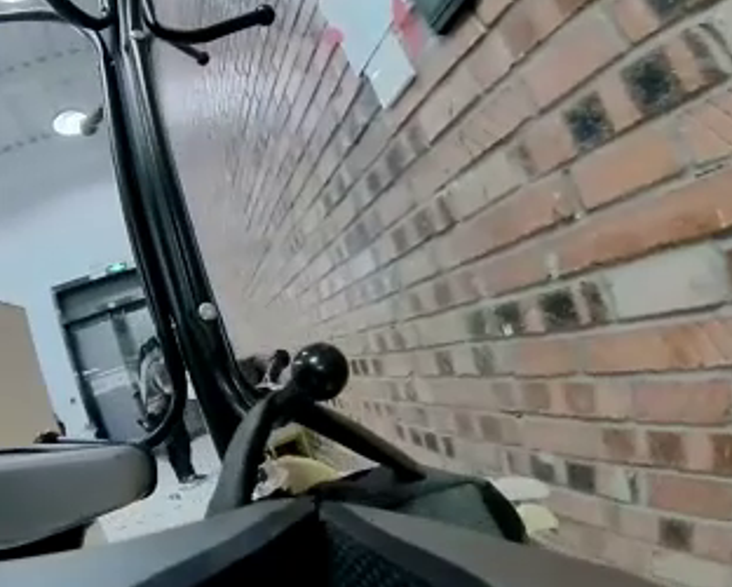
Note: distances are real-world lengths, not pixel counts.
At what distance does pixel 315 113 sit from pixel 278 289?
0.779m

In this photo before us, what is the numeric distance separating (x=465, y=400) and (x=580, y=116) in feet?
1.507

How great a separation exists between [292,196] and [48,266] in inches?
198.54

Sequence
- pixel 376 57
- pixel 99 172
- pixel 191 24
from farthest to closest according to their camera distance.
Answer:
pixel 99 172
pixel 191 24
pixel 376 57

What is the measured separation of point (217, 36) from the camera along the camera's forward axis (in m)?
0.270

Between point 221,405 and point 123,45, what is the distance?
30.3 centimetres

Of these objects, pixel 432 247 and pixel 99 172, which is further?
pixel 99 172

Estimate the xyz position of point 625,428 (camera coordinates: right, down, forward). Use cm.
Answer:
(30.9, 14.9, 35.4)

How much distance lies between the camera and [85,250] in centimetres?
416.5

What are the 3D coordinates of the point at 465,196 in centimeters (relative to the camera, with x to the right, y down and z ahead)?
(13.9, -13.6, 48.8)

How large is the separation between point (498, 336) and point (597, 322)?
155 mm

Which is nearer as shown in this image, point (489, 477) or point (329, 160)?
point (489, 477)

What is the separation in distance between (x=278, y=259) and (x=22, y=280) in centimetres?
495.7

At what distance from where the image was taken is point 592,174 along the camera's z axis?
13.12 inches

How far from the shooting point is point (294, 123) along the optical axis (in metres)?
0.866

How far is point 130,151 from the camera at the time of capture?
8.71 inches

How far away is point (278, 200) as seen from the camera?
3.683 feet

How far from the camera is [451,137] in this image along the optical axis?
476 mm

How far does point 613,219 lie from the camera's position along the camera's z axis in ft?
1.073

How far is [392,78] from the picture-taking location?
52.8cm

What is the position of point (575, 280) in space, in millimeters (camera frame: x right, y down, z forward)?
(239, -18, 380)

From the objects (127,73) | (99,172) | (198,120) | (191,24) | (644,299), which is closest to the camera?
(127,73)

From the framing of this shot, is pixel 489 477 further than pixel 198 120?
No
